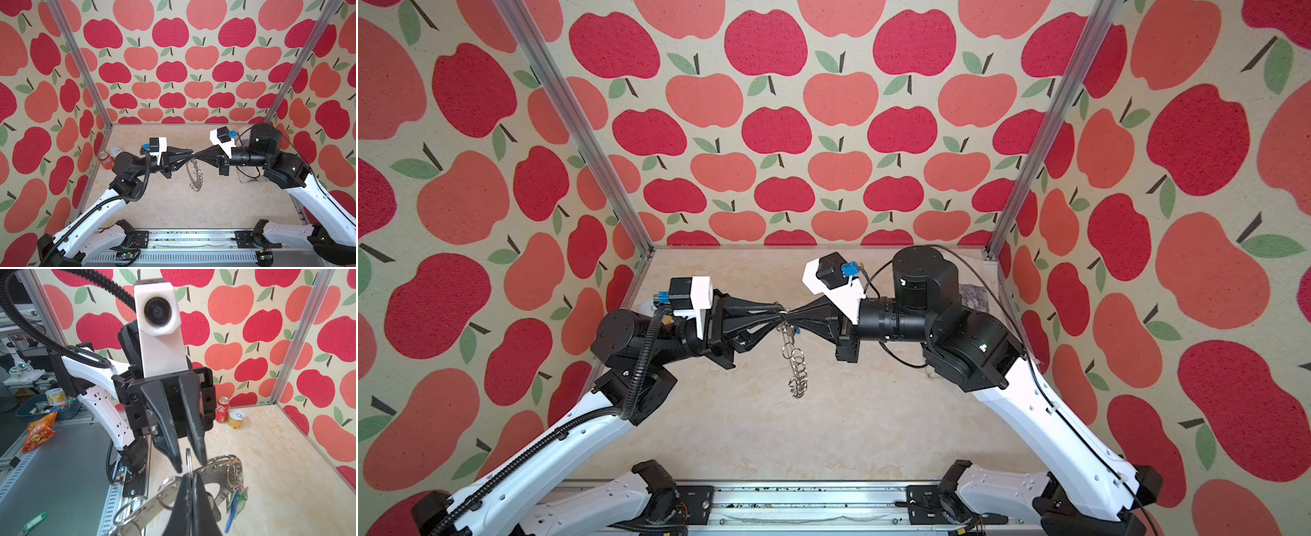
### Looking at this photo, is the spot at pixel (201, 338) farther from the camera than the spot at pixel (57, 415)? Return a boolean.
False

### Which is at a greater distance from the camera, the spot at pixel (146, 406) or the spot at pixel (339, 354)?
spot at pixel (339, 354)

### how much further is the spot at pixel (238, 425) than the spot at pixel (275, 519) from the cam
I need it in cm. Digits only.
24.8

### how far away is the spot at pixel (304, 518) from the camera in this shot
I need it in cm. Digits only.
43.9

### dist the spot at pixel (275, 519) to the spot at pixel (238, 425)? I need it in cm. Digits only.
33.9

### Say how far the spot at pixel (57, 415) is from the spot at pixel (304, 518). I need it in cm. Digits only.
107.2

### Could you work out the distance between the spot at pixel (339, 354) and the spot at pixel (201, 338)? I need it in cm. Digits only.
53.4

